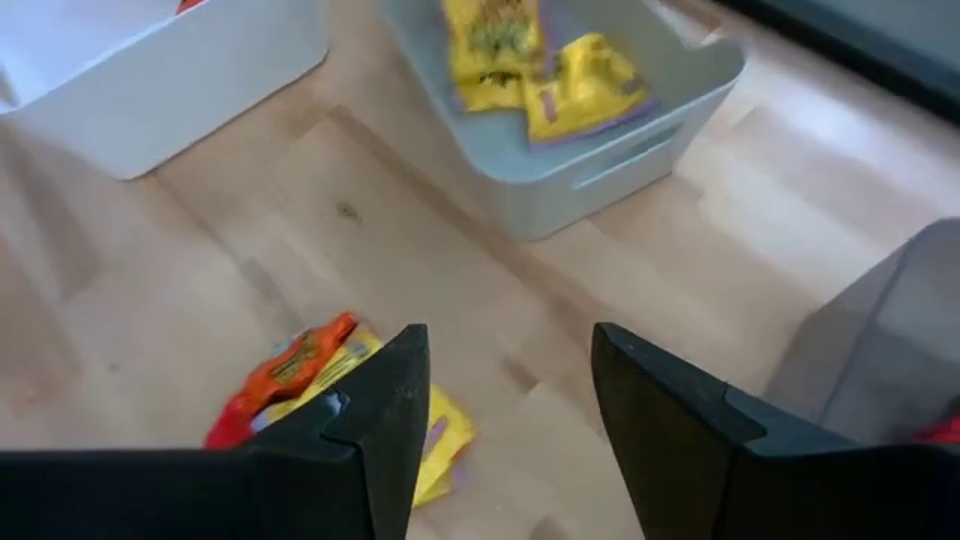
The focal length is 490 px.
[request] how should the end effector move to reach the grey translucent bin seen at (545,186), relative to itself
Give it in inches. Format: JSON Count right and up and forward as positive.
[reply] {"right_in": 0.7, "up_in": 0.5, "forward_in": 4.6}
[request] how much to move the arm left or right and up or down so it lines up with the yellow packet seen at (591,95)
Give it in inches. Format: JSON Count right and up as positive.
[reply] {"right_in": 2.2, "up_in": 2.0}
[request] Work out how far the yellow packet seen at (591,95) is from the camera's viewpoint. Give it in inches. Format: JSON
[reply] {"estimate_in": 11.3}
